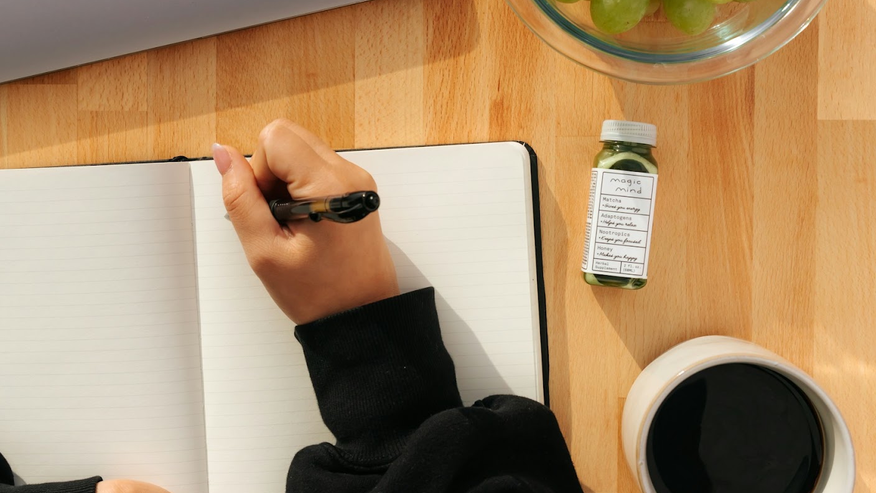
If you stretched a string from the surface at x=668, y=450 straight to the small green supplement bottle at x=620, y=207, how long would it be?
About 13.5 centimeters
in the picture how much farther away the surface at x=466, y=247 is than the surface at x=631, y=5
About 9.7 centimeters
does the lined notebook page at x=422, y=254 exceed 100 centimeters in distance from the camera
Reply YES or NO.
NO
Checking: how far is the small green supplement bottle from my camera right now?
About 57.9 centimeters
